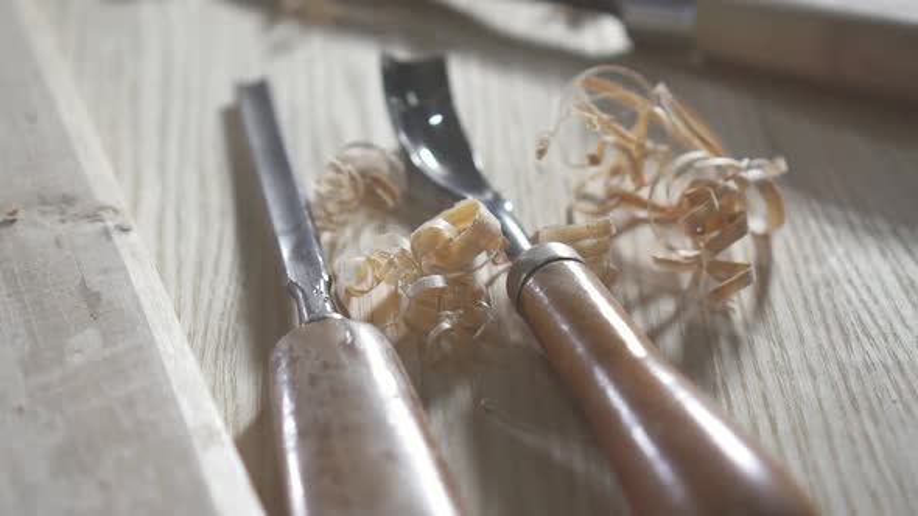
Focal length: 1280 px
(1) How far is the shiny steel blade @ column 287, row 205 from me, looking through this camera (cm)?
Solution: about 39.0 cm
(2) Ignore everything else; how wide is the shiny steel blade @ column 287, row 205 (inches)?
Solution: about 0.4 in
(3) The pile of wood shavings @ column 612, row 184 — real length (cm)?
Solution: about 14.3 cm
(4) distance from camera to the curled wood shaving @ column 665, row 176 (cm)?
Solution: about 41.1 cm
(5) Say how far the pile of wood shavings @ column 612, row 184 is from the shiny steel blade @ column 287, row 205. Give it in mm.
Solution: about 107 mm
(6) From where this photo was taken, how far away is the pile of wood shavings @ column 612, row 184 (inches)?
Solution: about 16.5 in
